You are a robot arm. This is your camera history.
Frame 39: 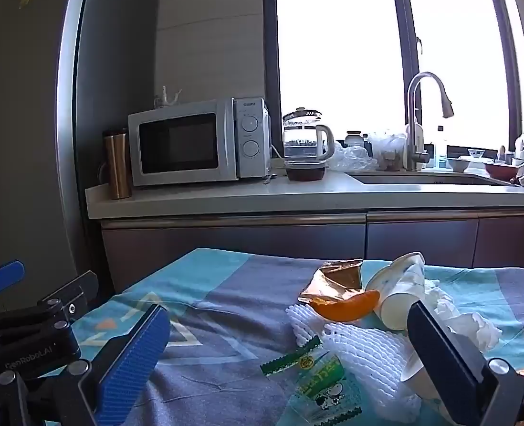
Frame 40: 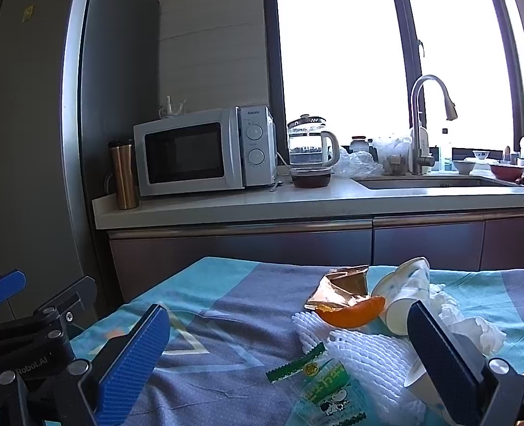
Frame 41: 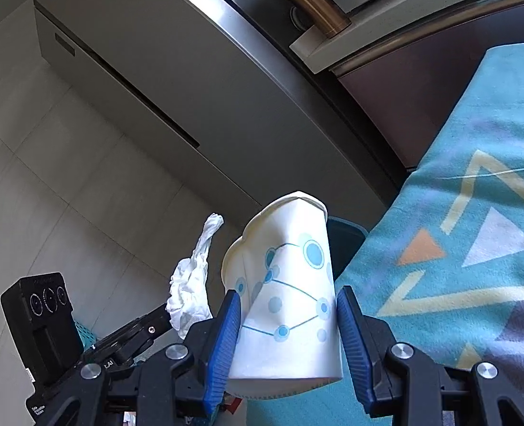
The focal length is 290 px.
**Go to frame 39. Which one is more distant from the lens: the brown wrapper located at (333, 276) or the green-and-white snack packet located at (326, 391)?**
The brown wrapper.

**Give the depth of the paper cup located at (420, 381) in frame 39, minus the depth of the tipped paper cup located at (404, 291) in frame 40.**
-121mm.

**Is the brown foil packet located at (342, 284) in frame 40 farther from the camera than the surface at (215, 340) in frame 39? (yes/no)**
Yes.

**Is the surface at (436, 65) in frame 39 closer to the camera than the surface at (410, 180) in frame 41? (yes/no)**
No.

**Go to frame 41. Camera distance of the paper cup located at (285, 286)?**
110mm.

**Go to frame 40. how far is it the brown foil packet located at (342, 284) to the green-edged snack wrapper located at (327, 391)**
214mm.

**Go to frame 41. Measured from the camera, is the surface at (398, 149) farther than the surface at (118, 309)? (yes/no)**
No.

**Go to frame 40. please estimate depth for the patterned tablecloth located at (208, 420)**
200mm.

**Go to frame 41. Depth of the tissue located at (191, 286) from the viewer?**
219mm.

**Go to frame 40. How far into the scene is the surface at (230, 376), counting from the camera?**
254mm.

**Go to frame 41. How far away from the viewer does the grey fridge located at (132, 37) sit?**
624mm.

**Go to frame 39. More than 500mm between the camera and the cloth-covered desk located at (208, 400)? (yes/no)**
No.

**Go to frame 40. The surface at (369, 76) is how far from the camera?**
1230mm.

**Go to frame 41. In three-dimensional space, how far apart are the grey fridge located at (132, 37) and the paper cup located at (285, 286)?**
800mm.

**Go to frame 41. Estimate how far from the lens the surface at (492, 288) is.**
117mm.

